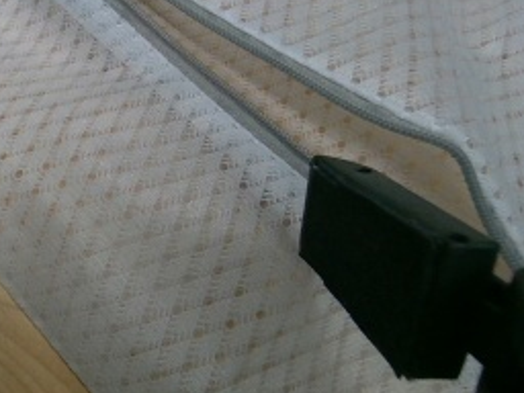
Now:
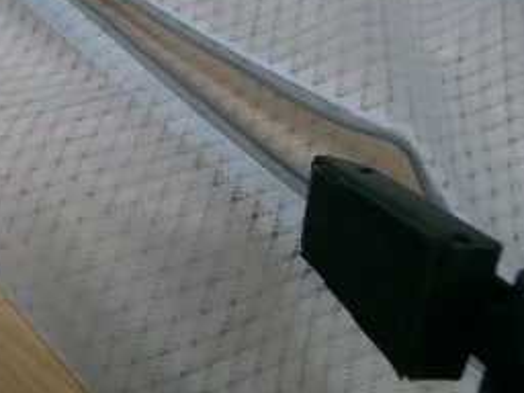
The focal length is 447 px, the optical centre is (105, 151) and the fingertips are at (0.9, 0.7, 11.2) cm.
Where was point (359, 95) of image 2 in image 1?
[404, 94]
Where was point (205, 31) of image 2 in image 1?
[234, 21]
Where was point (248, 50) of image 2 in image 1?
[281, 42]
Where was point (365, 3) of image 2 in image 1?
out of view
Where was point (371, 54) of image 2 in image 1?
[416, 49]
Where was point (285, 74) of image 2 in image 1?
[322, 70]
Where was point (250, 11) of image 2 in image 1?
[283, 0]
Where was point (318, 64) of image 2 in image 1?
[358, 59]
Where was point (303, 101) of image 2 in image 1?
[341, 98]
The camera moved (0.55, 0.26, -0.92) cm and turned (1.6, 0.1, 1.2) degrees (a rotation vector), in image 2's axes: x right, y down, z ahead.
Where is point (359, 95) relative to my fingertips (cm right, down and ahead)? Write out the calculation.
Match in image 1: (404, 94)
Lens distortion: small
Without the rotation = (404, 94) rotated by (-1.6, -0.1, -1.2) degrees = (401, 100)
Parallax in x = 401 - 359 = 42 px
Pixels from centre = 401 - 105 = 296 px
Depth = (focal length * move right - pixels from centre * move ahead) / parallax = (447 * 0.55 - 296 * (-0.92)) / 42 = (245.85 - (-272.32)) / 42 = 518.17 / 42 = 12.3 cm
Right of the camera = (x - centre x) * depth / focal length = (359 - 105) * 12.3 / 447 = 7.0 cm
Down from the camera = (y - centre y) * depth / focal length = (95 - 151) * 12.3 / 447 = -1.5 cm
From the fingertips = (right, down, depth) - fingertips = (7.0, -1.5, 12.3) - (0.9, 0.7, 11.2) = (6.1, -2.2, 1.1) cm
Would the fingertips close on that exact spot? no
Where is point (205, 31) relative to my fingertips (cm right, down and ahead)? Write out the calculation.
Match in image 1: (234, 21)
Lens distortion: small
Without the rotation = (234, 21) rotated by (-1.6, -0.1, -1.2) degrees = (230, 32)
Parallax in x = 230 - 205 = 25 px
Pixels from centre = 230 - 105 = 125 px
Depth = (focal length * move right - pixels from centre * move ahead) / parallax = (447 * 0.55 - 125 * (-0.92)) / 25 = (245.85 - (-115)) / 25 = 360.85 / 25 = 14.4 cm
Right of the camera = (x - centre x) * depth / focal length = (205 - 105) * 14.4 / 447 = 3.2 cm
Down from the camera = (y - centre y) * depth / focal length = (31 - 151) * 14.4 / 447 = -3.9 cm
From the fingertips = (right, down, depth) - fingertips = (3.2, -3.9, 14.4) - (0.9, 0.7, 11.2) = (2.3, -4.6, 3.2) cm
Would the fingertips close on that exact spot? no
